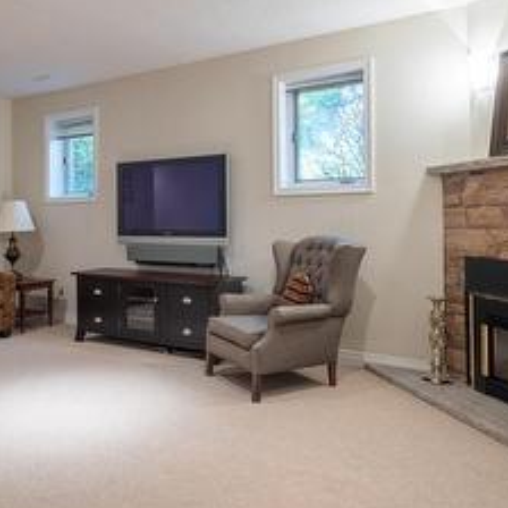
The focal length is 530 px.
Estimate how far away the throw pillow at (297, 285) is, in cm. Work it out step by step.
Endpoints: (280, 293), (315, 292)
True size ≈ 25.1 cm
Size in the image = √((315 - 280)² + (293 - 292)²) = 35 px
Distance from the camera = focal length · true size / size in the image = 530 · 25.1 / 35 = 380.1 cm
